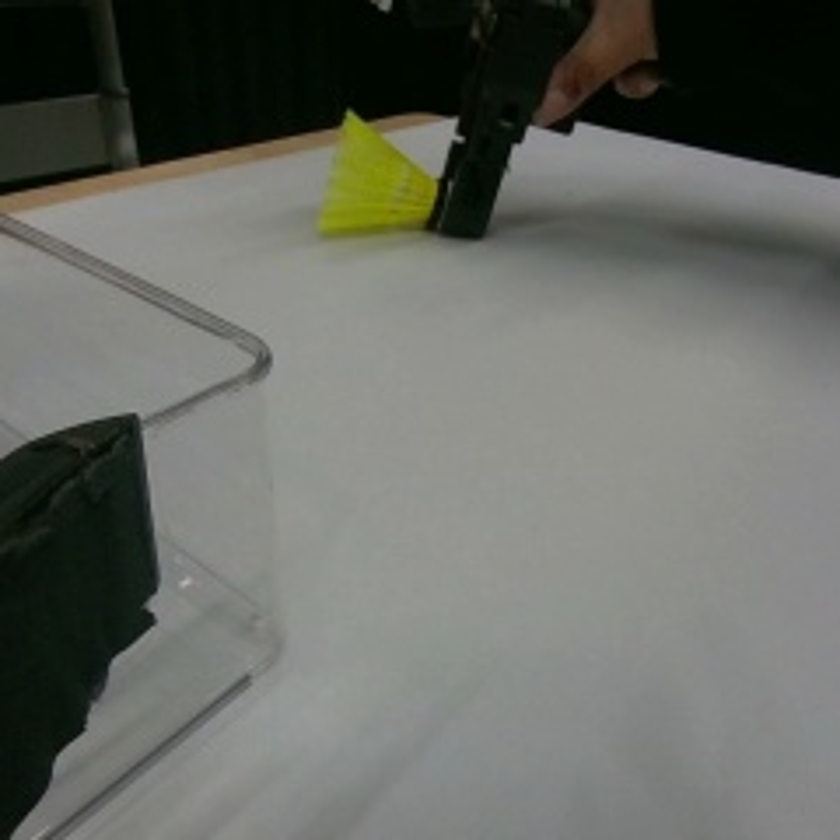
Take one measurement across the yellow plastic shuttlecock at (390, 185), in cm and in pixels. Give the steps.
Actual size ≈ 5.6 cm
Edges: (334, 172), (436, 197)
Size in pixels = √((436 − 334)² + (197 − 172)²) = 105 px
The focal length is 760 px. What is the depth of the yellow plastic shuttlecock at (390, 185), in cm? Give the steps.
Depth = focal length × actual size ÷ size in pixels = 760 × 5.6 ÷ 105 = 40.5 cm
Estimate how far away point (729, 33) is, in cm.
36.9
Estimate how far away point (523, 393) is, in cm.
28.5
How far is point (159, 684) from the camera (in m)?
0.151
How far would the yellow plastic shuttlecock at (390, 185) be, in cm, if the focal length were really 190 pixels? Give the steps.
Depth = focal length × actual size ÷ size in pixels = 190 × 5.6 ÷ 105 = 10.1 cm
